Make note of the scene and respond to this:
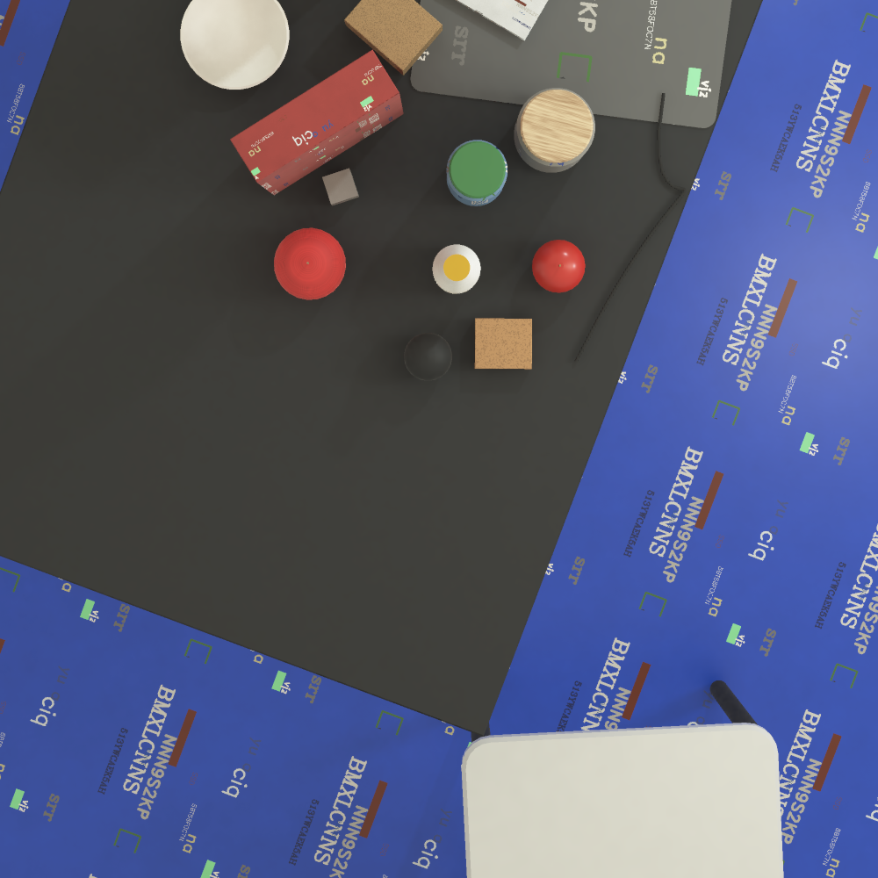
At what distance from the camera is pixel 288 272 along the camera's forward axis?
109.79 inches

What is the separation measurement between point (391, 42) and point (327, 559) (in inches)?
24.11

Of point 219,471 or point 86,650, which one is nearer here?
point 219,471

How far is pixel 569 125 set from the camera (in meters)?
2.709

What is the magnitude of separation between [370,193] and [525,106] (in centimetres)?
23.6

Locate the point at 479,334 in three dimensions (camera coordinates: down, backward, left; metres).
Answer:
(-0.122, -2.838, -0.048)

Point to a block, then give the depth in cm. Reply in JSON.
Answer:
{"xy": [341, 187], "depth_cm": 282.1}

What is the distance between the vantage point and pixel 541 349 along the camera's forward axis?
112.72 inches

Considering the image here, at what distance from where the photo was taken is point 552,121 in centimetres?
270.9

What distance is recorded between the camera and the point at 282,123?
8.499 feet

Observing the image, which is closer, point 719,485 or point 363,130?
point 363,130

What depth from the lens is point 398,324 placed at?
2862 millimetres

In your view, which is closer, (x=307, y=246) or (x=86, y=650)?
(x=307, y=246)

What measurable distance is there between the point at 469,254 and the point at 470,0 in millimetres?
318

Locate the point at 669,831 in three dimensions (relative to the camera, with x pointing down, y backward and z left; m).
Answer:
(0.545, -3.352, -0.320)

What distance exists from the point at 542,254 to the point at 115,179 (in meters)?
0.512

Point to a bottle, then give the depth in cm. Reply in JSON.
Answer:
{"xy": [456, 269], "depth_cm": 270.0}

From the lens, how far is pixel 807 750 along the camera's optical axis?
12.498 ft

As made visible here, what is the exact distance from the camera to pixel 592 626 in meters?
3.801
